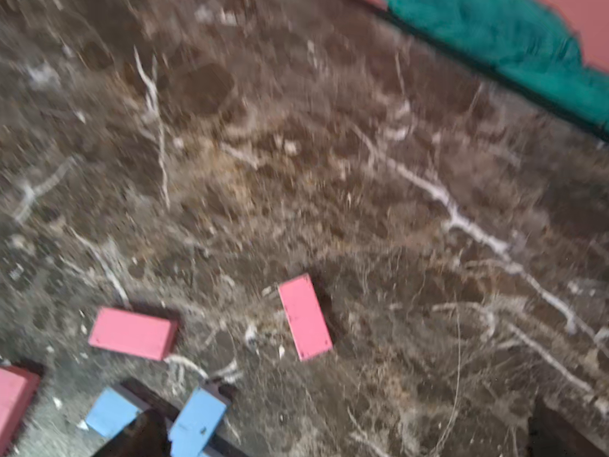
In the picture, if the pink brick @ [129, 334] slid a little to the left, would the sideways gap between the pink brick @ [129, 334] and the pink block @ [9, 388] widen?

No.

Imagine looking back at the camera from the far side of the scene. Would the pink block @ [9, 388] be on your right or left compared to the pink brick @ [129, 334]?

Right.

